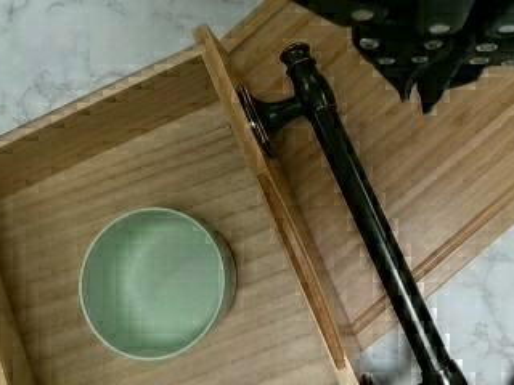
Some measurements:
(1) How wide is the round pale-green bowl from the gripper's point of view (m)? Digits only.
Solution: 0.118
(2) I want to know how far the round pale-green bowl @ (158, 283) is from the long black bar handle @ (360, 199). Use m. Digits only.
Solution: 0.186
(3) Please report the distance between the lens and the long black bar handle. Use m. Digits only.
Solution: 0.354
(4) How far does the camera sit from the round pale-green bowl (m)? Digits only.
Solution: 0.410
